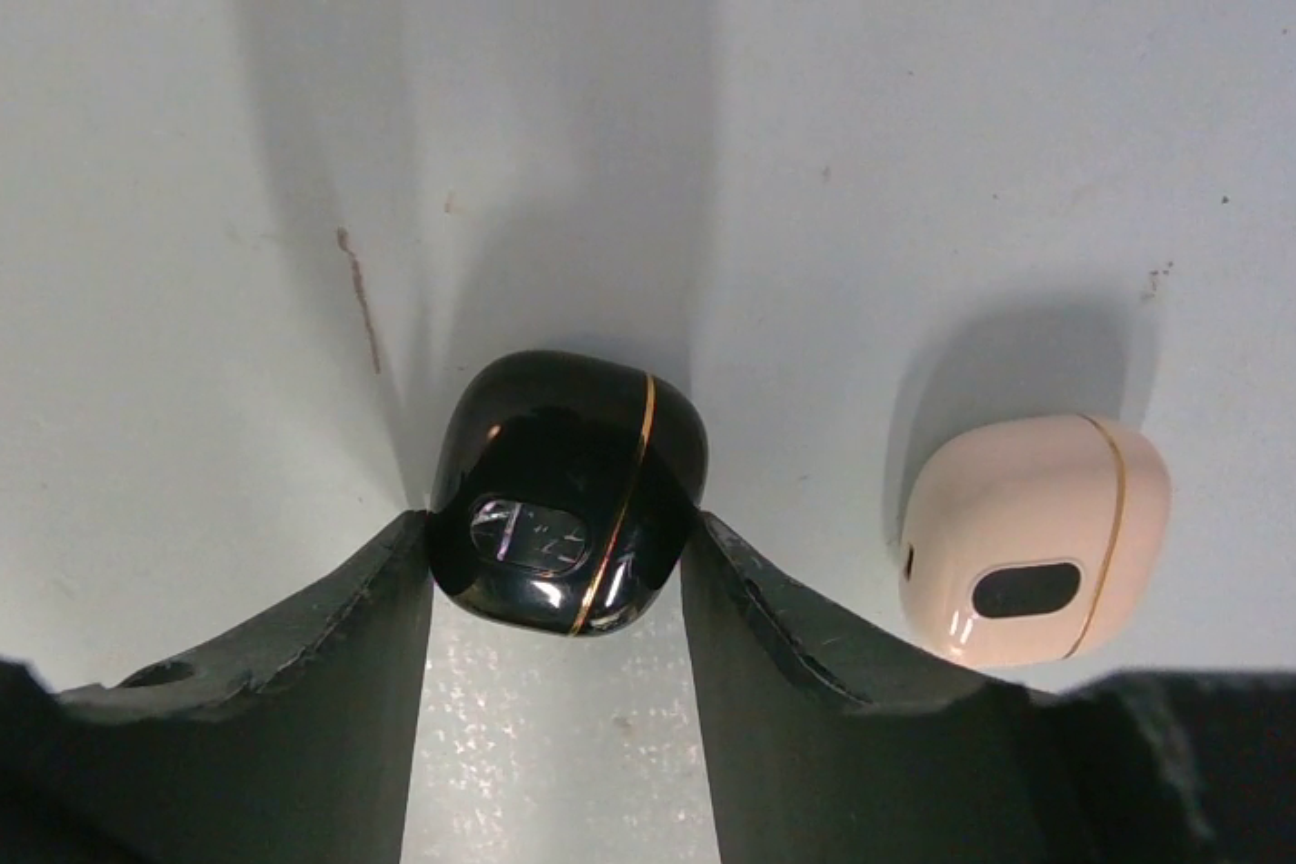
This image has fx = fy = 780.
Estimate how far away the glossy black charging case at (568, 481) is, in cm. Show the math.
True span: about 4.9 cm
Endpoints: (532, 627), (599, 360)
Apparent span = sqrt((599 - 532)^2 + (627 - 360)^2) = 275 px
Depth = focal length * true span / apparent span = 780 * 4.9 / 275 = 13.9 cm
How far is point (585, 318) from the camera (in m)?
0.135
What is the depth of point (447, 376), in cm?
13.9
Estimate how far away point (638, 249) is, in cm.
13.0
